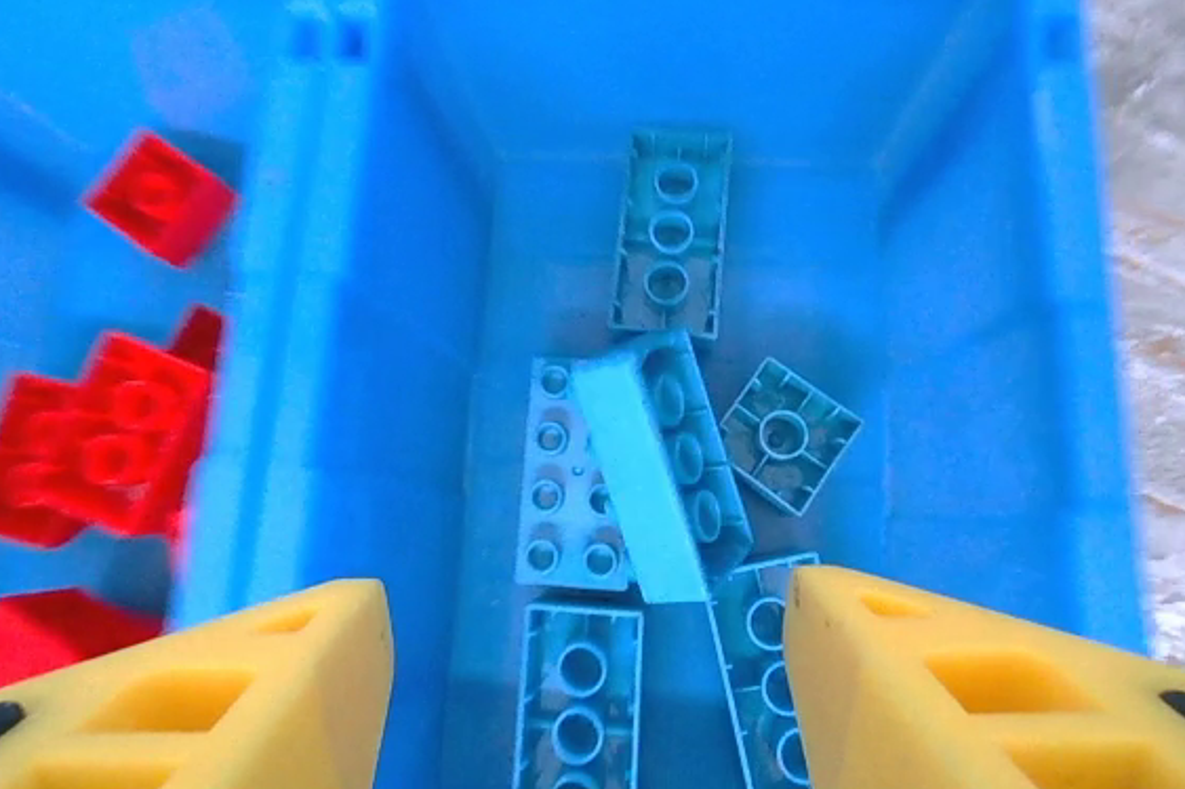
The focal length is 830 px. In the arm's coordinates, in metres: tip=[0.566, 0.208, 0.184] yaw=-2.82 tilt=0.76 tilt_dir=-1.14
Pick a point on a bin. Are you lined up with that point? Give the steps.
Bin: at (744, 26)
Going straight down, the gripper lands at: (634, 585)
Error right in the image ≈ 0.033 m
Error up in the image ≈ 0.129 m
Image right, in the arm's axes = (cos(yaw), sin(yaw)) = (cos(-2.82), sin(-2.82)) = (-0.949, -0.316)
Image up, in the arm's axes = (-sin(yaw), cos(yaw)) = (0.316, -0.949)
Move = error right · image right + error up · image up = 0.033 · (-0.949, -0.316) + 0.129 · (0.316, -0.949) = (0.009, -0.133) m
Target = tip + move = (0.566, 0.208) + (0.009, -0.133) = (0.575, 0.075) m
Distance to move = √(0.009² + (-0.133)²) = 0.133 m
Lined up (within 0.02 m)? 0.133 ≥ 0.02, so no
